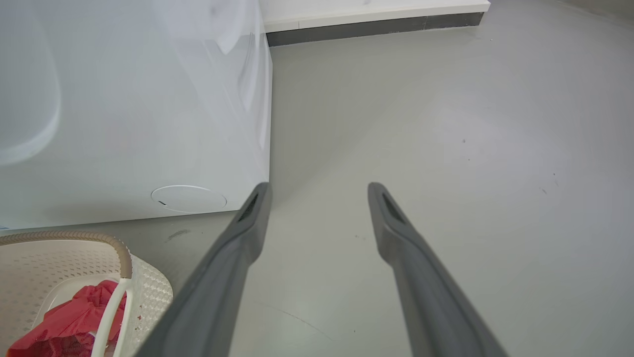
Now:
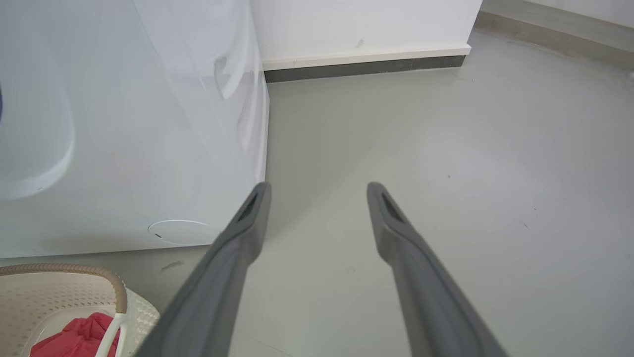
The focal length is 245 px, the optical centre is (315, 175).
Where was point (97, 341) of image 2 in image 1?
[105, 306]
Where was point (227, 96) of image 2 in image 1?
[225, 49]
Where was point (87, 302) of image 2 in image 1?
[96, 270]
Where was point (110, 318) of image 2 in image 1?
[116, 284]
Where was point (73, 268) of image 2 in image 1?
[76, 235]
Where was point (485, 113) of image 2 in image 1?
[504, 75]
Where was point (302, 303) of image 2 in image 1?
[311, 270]
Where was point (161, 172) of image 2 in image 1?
[157, 132]
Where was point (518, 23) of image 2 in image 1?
out of view
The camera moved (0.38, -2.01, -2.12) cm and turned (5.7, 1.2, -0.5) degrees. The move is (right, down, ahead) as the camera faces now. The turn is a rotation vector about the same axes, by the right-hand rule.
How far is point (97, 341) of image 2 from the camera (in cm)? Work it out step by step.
Same point in image 1: (105, 306)
Lens distortion: too large to triangulate
Depth ≈ 34.9 cm
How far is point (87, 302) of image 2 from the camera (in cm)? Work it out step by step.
Same point in image 1: (96, 270)
Lens distortion: too large to triangulate
Depth ≈ 40.6 cm
